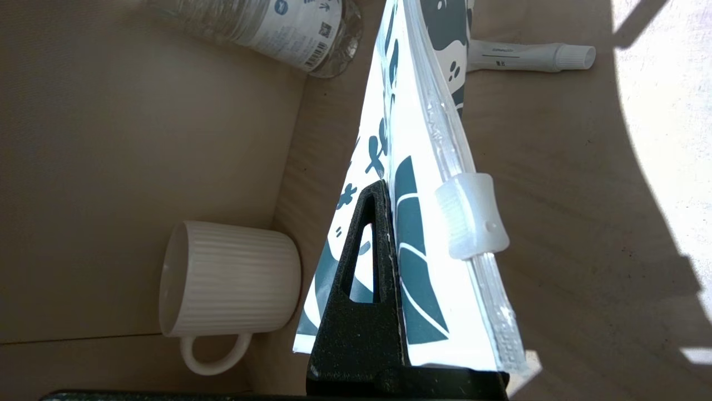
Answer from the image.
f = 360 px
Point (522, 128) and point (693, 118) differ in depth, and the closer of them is point (693, 118).
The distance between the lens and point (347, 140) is 11.3 in.
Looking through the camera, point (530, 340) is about 6.1 in away.
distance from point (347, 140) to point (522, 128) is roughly 5.7 in
